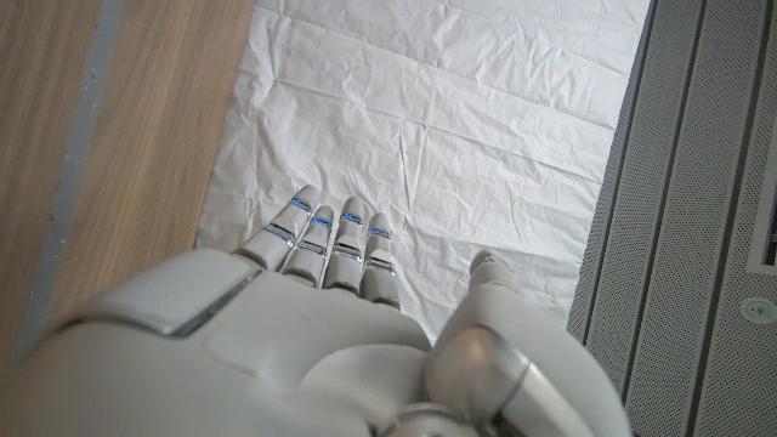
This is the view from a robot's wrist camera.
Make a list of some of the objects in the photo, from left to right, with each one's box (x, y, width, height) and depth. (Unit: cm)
white wrinkled cloth: [197, 0, 451, 339], 56.9 cm
gray perforated metal panel: [567, 1, 89, 343], 135.4 cm
gray perforated metal panel: [586, 0, 117, 392], 121.0 cm

